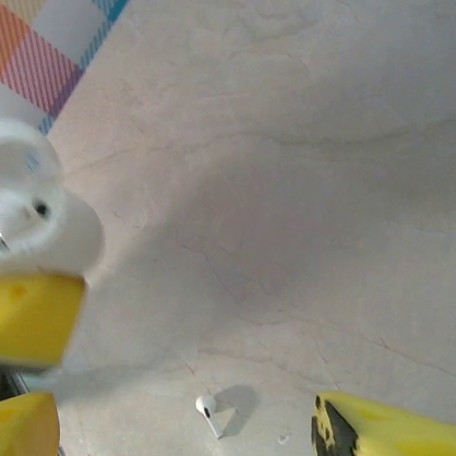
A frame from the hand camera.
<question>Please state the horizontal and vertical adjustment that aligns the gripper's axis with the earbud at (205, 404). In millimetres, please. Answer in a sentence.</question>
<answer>It's 19 mm to the right and 173 mm down in the gripper's frame.</answer>
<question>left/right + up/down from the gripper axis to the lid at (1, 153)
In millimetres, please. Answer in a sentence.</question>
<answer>It's 49 mm to the left and 46 mm up in the gripper's frame.</answer>
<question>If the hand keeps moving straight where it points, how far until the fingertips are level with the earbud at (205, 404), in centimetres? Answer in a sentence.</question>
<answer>The remaining forward travel before the fingers are even with the earbud at (205, 404) is 17 cm.</answer>
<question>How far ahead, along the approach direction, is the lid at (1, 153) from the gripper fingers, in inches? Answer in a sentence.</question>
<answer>The axial distance from the jaws to the lid at (1, 153) is 2 in.</answer>
